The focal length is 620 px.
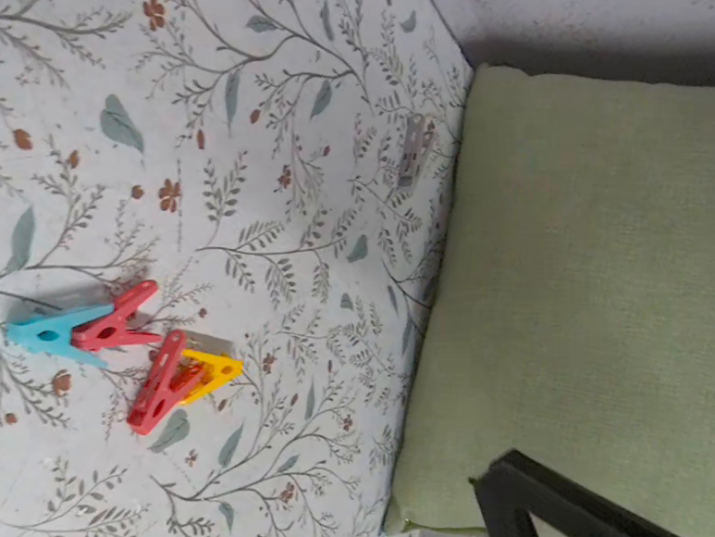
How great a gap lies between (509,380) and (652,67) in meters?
0.31

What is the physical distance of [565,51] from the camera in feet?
2.28

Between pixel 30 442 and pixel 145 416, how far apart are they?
64mm

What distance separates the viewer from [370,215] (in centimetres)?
52.3

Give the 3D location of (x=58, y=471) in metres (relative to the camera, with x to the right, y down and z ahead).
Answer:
(-0.142, 0.091, 0.267)

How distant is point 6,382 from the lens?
0.782ft

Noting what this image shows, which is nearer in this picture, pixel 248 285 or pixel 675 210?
pixel 248 285

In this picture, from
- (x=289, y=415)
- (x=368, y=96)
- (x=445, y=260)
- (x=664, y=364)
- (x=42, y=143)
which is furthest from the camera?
(x=445, y=260)

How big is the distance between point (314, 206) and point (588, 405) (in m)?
0.28

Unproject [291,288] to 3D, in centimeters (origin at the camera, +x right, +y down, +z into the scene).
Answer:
(-4.7, 1.3, 43.4)

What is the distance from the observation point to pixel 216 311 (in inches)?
14.39

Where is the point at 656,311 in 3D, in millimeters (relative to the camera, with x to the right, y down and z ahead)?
(217, 37, 577)

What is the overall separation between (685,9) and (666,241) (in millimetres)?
177

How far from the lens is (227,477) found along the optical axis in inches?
15.37

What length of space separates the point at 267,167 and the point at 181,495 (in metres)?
0.20

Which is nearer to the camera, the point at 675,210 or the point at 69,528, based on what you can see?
the point at 69,528

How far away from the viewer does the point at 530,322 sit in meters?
0.59

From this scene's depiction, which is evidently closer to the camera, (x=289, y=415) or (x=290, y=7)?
(x=290, y=7)

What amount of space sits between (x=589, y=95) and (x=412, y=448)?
0.32 metres

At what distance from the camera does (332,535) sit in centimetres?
53.1

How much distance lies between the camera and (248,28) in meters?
0.37

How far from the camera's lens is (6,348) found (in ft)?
0.78

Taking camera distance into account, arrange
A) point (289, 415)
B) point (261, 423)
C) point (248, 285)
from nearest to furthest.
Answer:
point (248, 285)
point (261, 423)
point (289, 415)
